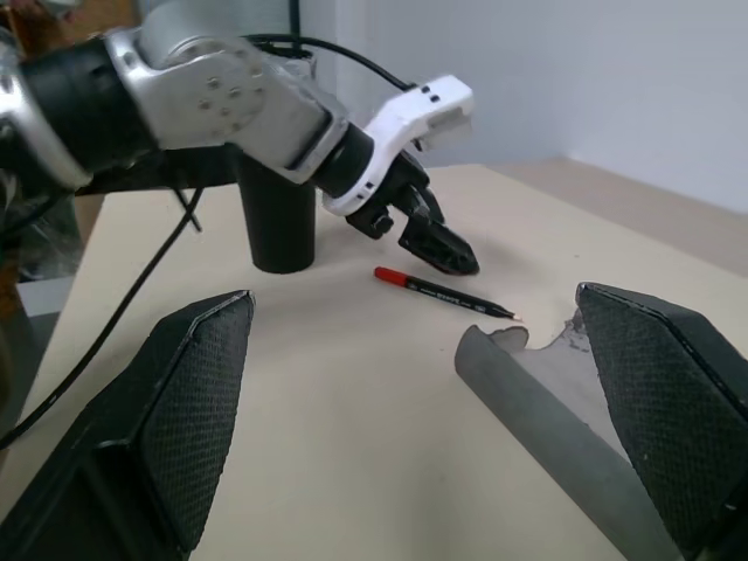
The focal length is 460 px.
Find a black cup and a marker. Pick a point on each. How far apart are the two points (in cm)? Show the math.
Black cup: pixel (281, 222), depth ≈ 38.8 cm
Marker: pixel (444, 292), depth ≈ 37.2 cm
Offset in the image plane ≈ 14.7 cm
Depth offset = 38.8 - 37.2 = 1.6 cm
Total distance = sqrt(offset in the image plane^2 + depth offset^2) = sqrt(14.7^2 + 1.6^2) = 14.8 cm
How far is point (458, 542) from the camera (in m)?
0.194
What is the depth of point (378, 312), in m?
0.356
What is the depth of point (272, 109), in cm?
25.8
